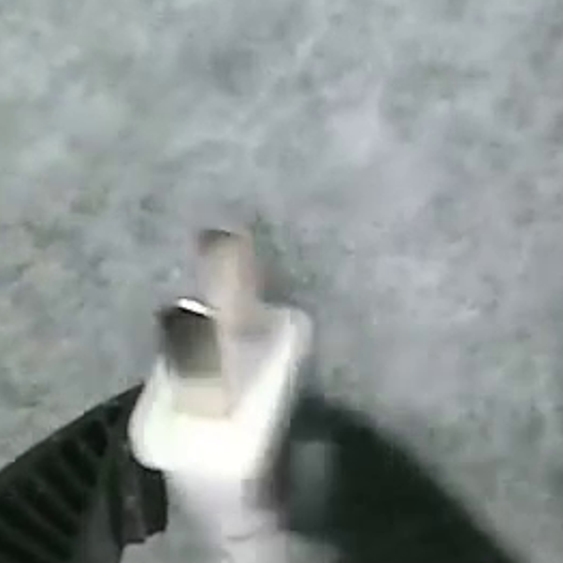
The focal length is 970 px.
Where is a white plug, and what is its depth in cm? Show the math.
Position in the image: (209, 422)
Edges: (135, 408), (287, 422)
Size in pixels = √((287 − 135)² + (422 − 408)²) = 153 px
True size ≈ 1.8 cm
Depth = focal length × true size ÷ size in pixels = 970 × 1.8 ÷ 153 = 11.4 cm
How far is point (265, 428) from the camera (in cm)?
10.9
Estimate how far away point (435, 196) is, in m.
0.112
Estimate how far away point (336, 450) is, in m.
0.114
